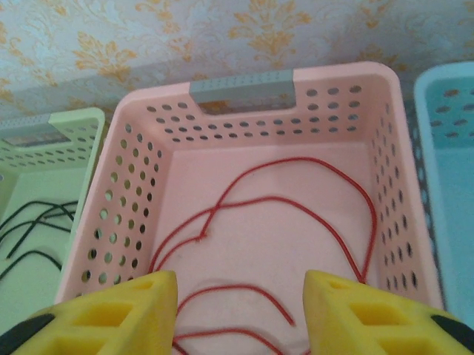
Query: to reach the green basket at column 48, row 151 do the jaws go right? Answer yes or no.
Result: no
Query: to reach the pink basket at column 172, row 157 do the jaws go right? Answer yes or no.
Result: no
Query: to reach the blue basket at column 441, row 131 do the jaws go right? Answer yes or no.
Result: yes
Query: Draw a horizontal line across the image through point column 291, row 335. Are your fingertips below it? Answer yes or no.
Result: no
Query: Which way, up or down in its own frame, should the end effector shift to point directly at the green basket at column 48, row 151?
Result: down
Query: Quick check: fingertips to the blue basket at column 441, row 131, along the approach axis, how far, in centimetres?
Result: approximately 14 cm
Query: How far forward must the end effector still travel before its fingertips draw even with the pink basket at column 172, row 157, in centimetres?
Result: approximately 21 cm
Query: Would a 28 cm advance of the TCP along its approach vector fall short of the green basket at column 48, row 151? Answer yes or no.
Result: no
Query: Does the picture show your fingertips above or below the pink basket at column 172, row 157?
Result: below
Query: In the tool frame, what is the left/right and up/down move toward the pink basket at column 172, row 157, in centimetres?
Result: left by 7 cm and down by 4 cm
